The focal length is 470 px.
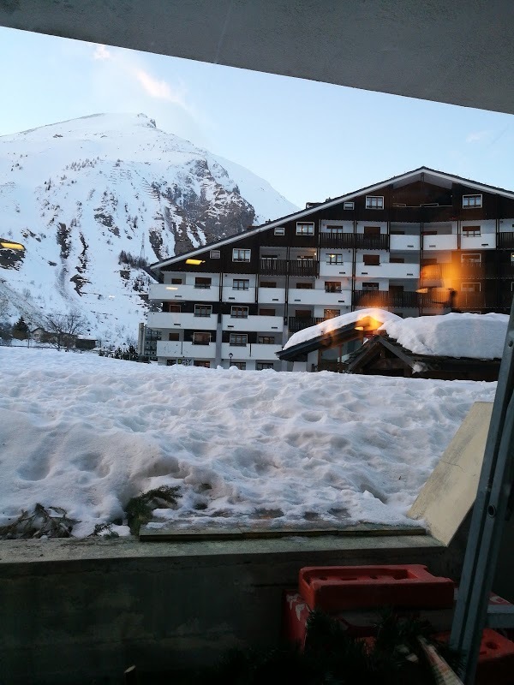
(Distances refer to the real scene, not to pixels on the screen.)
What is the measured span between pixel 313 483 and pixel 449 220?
118 feet

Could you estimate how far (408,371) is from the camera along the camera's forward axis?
50.1ft

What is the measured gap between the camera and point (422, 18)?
2.81 meters

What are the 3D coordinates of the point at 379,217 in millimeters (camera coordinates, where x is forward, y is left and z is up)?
(36125, -9353, 9615)

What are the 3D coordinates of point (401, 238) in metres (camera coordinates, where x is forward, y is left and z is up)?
(36.28, -11.11, 8.01)

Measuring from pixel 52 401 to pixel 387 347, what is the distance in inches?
459

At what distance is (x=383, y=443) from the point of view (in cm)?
504

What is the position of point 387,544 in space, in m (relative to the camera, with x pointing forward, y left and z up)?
(3.01, -0.83, -1.29)

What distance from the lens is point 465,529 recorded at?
120 inches

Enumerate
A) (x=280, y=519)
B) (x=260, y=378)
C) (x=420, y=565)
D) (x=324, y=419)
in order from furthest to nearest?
(x=260, y=378) → (x=324, y=419) → (x=280, y=519) → (x=420, y=565)

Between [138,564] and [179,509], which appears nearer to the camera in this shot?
[138,564]

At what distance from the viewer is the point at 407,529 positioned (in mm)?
3232

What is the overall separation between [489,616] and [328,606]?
76 centimetres

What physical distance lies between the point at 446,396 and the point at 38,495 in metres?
5.66

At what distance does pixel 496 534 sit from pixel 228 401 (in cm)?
475

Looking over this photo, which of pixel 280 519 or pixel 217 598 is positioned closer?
pixel 217 598

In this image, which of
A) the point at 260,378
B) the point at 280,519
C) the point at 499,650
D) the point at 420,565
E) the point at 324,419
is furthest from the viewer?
the point at 260,378

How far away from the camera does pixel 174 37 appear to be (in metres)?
3.09

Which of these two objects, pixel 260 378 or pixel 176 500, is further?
pixel 260 378

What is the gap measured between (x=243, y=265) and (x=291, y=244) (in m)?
3.95

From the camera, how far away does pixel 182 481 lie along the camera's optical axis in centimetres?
388

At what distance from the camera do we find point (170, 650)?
260 centimetres

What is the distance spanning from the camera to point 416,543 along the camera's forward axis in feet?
10.1
